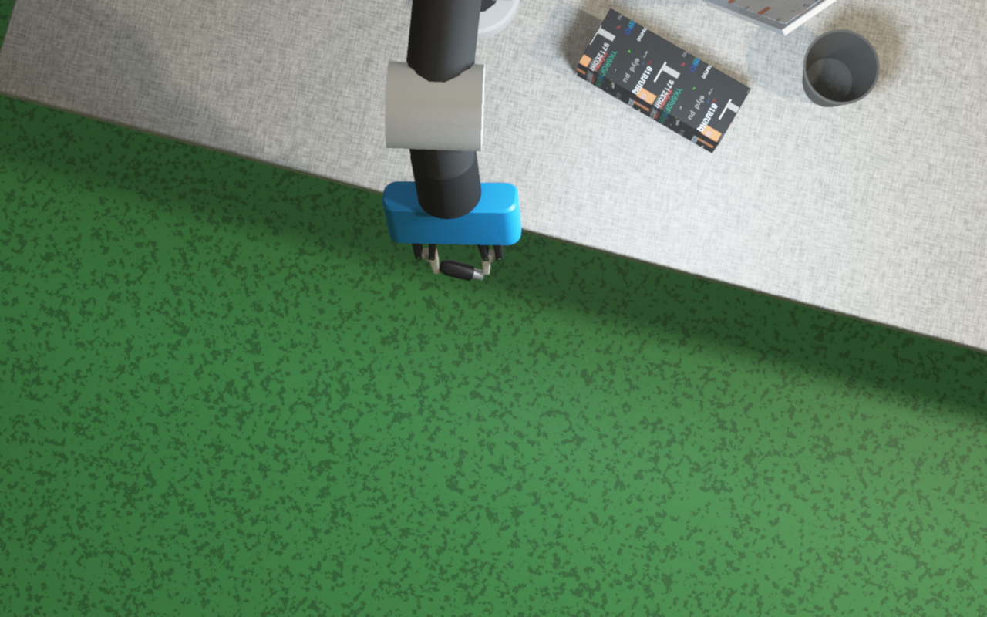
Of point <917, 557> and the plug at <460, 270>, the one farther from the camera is point <917, 557>.
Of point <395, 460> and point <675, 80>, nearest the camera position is point <675, 80>.
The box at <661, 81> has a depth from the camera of 1.92 m.
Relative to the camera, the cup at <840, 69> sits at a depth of 1.99 m.
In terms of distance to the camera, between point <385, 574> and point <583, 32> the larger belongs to point <385, 574>.
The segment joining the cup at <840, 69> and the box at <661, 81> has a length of 0.23 m.
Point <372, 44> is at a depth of 1.99 m.
